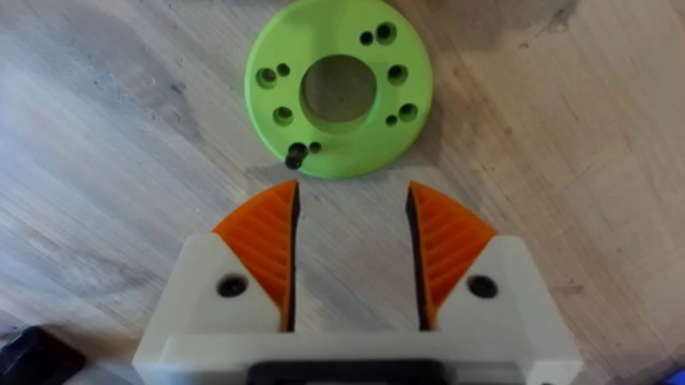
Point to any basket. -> I can't tell, because I don't see any basket.
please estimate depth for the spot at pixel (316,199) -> 23.3 cm
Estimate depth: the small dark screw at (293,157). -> 19.1 cm
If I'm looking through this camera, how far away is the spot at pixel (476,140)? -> 22.2 cm
